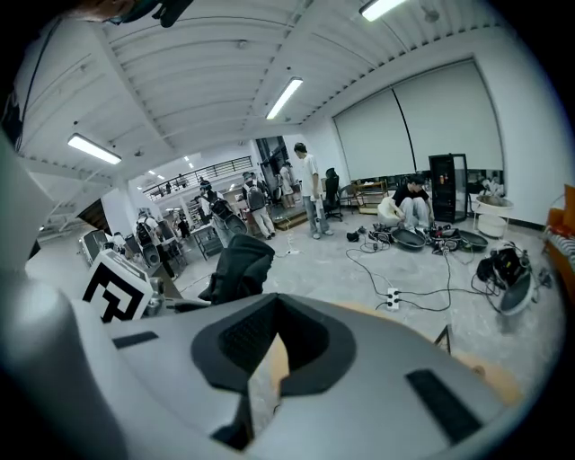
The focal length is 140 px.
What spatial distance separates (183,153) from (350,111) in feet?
12.964

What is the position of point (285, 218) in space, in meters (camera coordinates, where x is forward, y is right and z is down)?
(3.529, 0.080, -0.295)

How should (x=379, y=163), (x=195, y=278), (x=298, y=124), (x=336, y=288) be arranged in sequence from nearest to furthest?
1. (x=336, y=288)
2. (x=195, y=278)
3. (x=379, y=163)
4. (x=298, y=124)

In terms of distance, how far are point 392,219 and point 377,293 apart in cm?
131.7

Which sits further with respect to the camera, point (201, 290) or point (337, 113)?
point (337, 113)

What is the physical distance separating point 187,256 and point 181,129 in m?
3.179

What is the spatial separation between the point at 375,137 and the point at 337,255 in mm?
2690

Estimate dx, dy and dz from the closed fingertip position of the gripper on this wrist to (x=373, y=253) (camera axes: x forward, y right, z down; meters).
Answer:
(1.350, 1.111, 0.235)

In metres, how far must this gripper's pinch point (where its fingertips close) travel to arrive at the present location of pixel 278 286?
1.502

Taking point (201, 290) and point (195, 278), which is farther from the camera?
point (195, 278)

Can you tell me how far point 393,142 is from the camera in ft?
6.443

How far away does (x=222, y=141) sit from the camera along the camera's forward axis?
2.747 metres

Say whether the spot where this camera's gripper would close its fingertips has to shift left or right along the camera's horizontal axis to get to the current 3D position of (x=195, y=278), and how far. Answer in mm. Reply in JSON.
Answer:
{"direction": "left", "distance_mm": 1537}

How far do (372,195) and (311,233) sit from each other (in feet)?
5.455

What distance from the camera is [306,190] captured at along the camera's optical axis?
2162 millimetres

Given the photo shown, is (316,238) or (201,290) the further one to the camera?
(316,238)

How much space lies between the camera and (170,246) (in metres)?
2.663

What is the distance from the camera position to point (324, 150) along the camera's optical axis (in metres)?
3.363

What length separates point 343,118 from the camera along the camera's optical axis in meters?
2.610

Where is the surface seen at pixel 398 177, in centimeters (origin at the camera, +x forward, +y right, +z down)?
(219.7, 239.6, -108.6)

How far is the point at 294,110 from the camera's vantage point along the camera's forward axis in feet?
8.691

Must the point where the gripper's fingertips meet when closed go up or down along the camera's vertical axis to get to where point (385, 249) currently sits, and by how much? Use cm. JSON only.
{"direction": "down", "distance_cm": 18.5}

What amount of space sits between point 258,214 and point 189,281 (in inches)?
73.83

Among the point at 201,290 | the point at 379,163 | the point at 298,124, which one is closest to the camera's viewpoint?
the point at 201,290

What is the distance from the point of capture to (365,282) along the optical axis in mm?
1128

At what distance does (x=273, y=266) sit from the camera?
191.0 cm

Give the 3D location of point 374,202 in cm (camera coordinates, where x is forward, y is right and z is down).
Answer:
(264.3, 203.4, -60.8)
